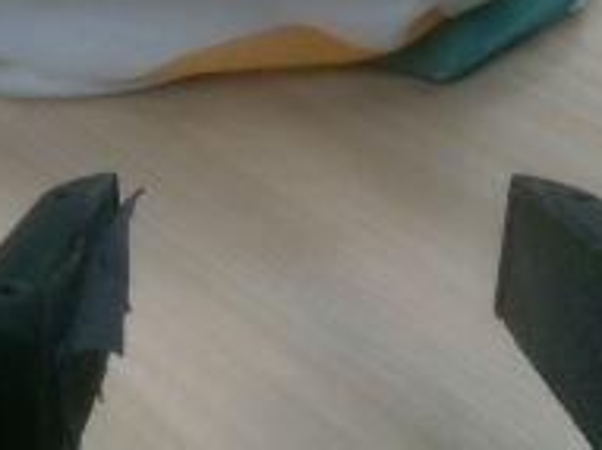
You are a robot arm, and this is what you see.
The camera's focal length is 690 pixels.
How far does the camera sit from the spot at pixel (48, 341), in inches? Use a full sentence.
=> The camera sees the spot at pixel (48, 341) at a depth of 2.7 in.
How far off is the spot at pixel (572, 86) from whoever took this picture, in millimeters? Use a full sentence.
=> Looking through the camera, the spot at pixel (572, 86) is about 180 mm away.
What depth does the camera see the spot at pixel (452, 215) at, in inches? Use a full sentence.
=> The z-distance from the camera to the spot at pixel (452, 215) is 6.6 in.
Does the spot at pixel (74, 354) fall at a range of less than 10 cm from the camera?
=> yes
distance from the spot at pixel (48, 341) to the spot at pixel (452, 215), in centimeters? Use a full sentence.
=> The estimated distance from the spot at pixel (452, 215) to the spot at pixel (48, 341) is 11.8 cm.
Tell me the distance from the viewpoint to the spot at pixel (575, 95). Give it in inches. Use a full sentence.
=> Relative to the camera, the spot at pixel (575, 95) sits at a depth of 7.1 in.
